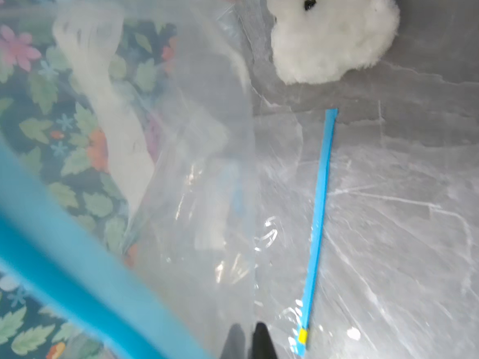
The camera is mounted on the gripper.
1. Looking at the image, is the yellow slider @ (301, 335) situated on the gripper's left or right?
My answer: right.
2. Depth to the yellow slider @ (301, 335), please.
Roughly 31.1cm.
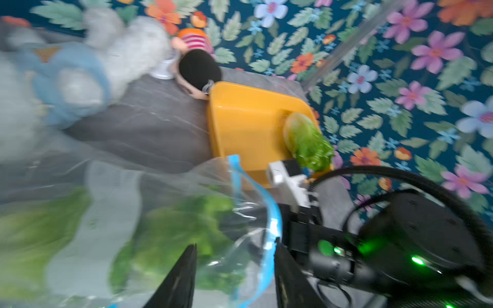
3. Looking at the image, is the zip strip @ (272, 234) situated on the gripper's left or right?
My answer: right.
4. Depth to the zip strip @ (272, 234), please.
Roughly 17.8cm.
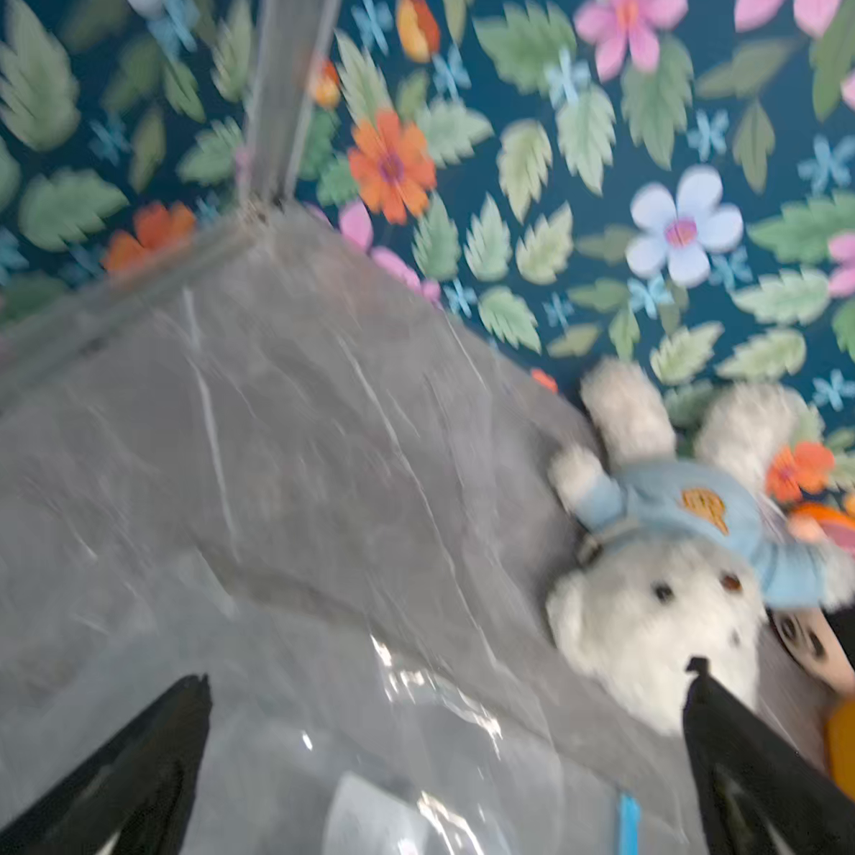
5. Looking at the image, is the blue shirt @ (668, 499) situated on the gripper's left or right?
My answer: right.
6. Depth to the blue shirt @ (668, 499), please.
Roughly 37.2cm.
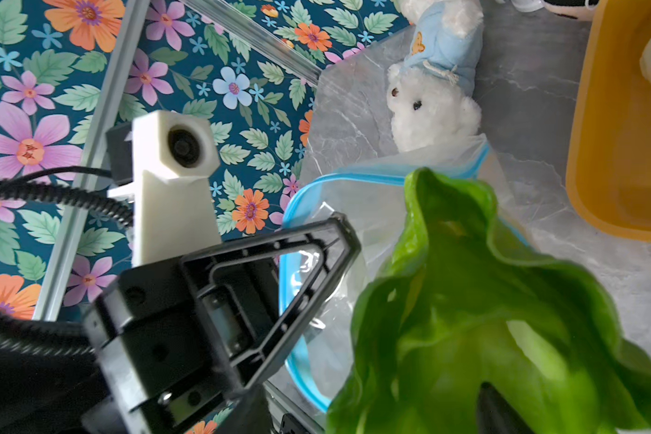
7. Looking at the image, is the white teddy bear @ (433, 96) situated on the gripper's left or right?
My answer: right.
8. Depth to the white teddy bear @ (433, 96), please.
Roughly 40.1cm.
